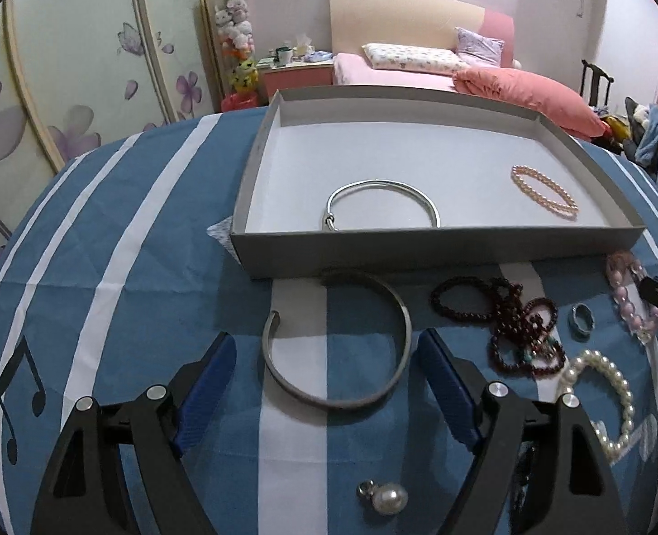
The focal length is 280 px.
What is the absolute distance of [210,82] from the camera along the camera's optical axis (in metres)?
1.540

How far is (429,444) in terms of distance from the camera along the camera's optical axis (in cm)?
9.2

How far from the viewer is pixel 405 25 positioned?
134.9cm

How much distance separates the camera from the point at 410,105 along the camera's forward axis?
0.246 meters

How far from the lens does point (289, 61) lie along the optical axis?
144.4 centimetres

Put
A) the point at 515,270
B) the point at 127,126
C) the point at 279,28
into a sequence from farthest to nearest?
the point at 279,28 → the point at 127,126 → the point at 515,270

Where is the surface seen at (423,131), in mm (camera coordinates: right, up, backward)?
(92, 131, -237)

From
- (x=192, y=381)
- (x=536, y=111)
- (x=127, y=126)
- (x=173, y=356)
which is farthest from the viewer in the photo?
(x=127, y=126)

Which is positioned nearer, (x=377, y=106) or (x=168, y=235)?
(x=168, y=235)

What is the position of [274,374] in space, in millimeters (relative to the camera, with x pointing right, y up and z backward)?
(-23, -45, -110)

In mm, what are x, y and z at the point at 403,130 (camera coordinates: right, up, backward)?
(71, 130, -237)

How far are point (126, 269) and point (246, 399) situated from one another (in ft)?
0.398

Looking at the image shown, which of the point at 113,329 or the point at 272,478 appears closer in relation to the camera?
the point at 272,478

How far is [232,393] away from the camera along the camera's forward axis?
4.25 inches

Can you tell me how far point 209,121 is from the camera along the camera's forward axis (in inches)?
10.99

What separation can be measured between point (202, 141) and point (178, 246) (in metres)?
0.148

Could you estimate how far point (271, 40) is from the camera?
4.847ft

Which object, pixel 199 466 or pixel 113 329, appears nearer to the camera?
pixel 199 466

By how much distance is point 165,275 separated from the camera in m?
0.147

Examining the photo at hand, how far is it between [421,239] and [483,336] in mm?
58

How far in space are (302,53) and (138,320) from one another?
6.507 ft

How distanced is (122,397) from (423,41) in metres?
2.286

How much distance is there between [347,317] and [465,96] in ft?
0.905
